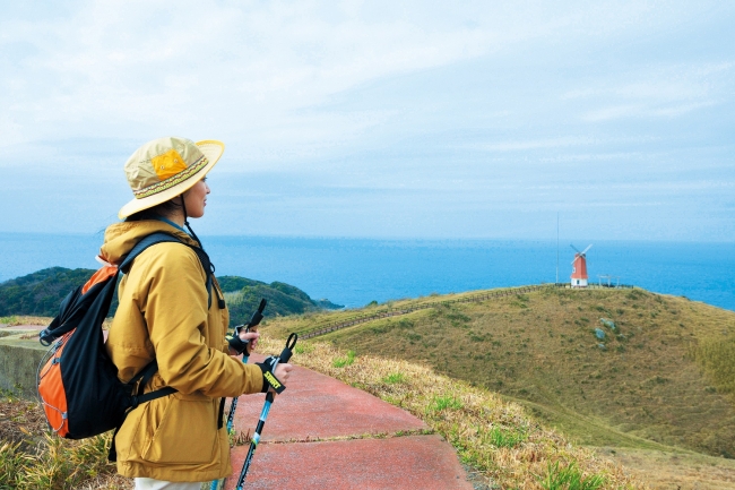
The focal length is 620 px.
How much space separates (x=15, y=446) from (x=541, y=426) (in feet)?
16.5

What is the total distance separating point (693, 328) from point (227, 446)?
47.8 meters

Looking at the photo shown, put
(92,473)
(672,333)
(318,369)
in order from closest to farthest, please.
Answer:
1. (92,473)
2. (318,369)
3. (672,333)

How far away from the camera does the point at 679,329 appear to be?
4350 centimetres

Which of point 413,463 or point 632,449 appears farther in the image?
point 632,449

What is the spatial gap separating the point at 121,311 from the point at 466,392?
569 cm

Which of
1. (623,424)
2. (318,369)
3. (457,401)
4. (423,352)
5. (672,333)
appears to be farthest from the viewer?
(672,333)

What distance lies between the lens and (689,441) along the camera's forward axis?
1047 inches

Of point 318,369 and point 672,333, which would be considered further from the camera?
point 672,333

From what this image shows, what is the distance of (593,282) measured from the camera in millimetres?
62656

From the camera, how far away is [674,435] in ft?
90.1

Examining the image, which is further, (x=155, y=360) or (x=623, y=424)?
(x=623, y=424)

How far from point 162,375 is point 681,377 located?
39378 mm

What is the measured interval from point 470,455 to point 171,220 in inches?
118

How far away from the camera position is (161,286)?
235cm

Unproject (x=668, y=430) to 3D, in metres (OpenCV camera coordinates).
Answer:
(13.58, 8.35, 28.09)

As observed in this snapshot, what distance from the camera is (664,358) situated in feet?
128

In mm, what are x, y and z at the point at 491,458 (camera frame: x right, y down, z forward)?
(914, 1577, 4602)

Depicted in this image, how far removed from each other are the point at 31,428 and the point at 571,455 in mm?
4782

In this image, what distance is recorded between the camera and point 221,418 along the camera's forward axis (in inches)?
106

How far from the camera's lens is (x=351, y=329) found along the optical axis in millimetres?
36125

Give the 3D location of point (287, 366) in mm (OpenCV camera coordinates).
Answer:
(-354, 537, 2766)

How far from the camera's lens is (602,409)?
30562 mm
